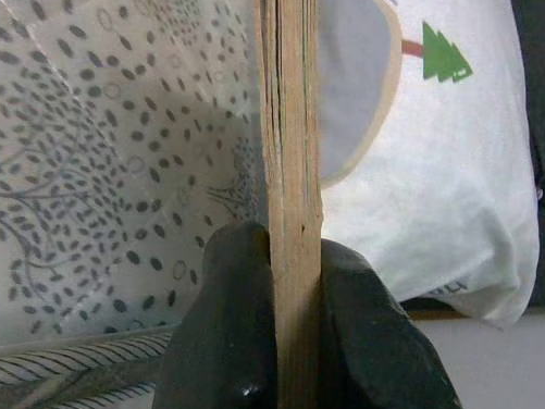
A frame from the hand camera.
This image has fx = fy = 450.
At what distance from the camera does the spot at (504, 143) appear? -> 0.322 m from the camera.
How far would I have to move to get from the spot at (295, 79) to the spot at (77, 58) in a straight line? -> Approximately 0.144 m.
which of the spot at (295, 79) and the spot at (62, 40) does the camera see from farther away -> The spot at (62, 40), I'd say.
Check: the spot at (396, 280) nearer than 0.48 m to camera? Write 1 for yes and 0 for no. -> 1
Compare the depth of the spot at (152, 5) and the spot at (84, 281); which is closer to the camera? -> It looks like the spot at (84, 281) is nearer.
